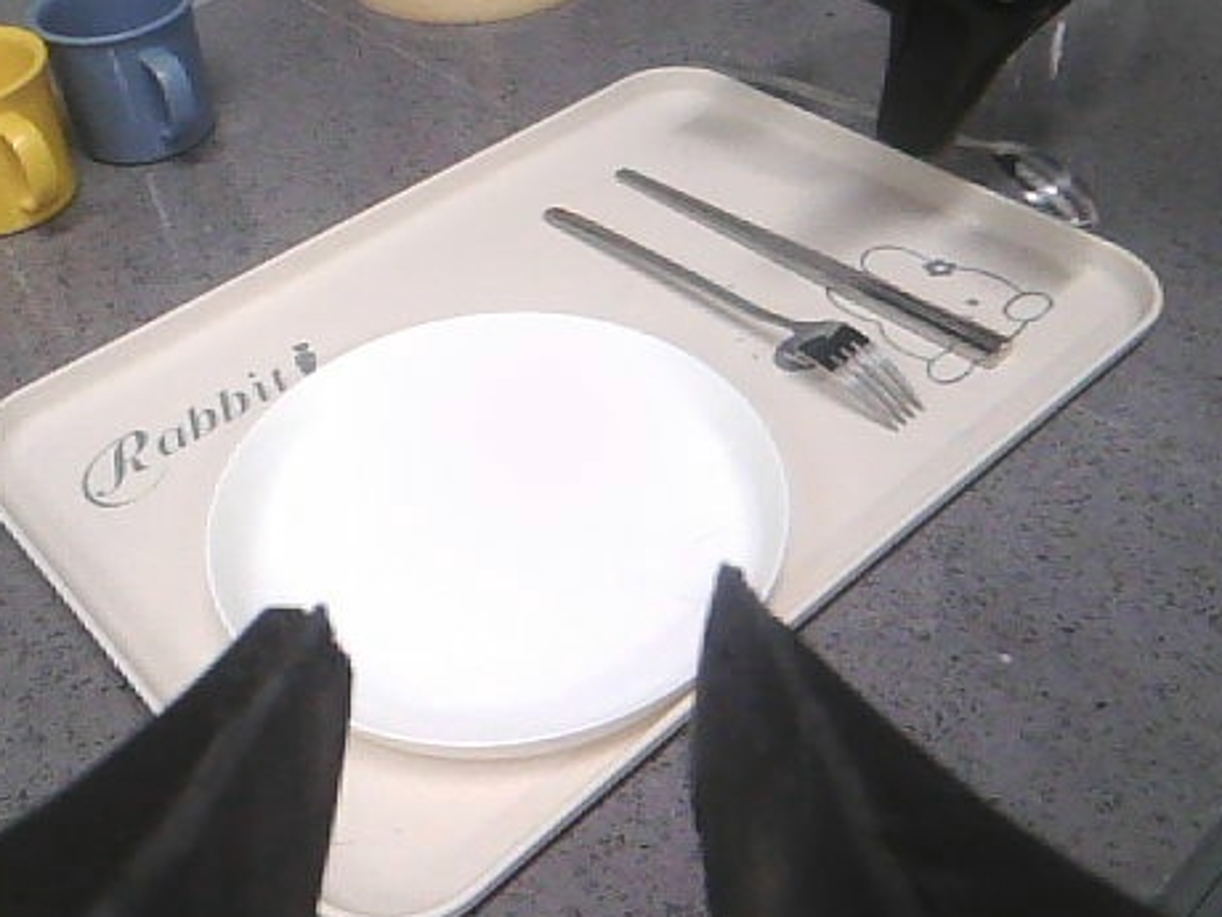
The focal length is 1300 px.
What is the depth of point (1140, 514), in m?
0.41
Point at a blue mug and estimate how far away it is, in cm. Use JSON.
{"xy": [120, 30], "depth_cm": 62.3}
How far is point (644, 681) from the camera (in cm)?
37.2
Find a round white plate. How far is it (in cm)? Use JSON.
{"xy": [508, 495], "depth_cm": 43.2}
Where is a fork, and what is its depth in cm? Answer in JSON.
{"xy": [822, 344], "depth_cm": 48.2}
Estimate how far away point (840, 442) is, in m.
0.45
